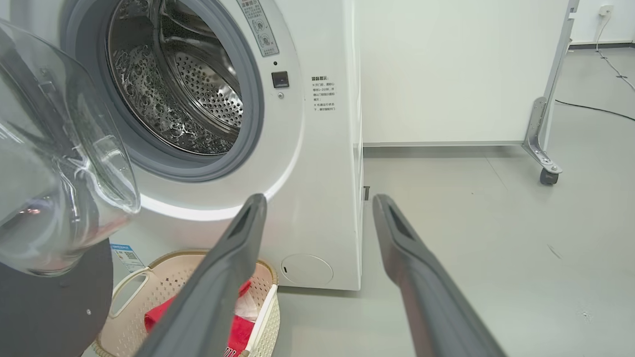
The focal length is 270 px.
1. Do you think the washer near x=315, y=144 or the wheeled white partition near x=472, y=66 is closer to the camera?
the washer
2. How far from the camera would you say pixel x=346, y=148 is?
~381 mm
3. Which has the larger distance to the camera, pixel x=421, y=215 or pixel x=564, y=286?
pixel x=421, y=215
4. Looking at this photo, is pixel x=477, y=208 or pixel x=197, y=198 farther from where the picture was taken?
pixel x=477, y=208
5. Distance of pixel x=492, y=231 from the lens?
~710 mm
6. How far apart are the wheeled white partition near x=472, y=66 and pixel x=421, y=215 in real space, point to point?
~475 mm
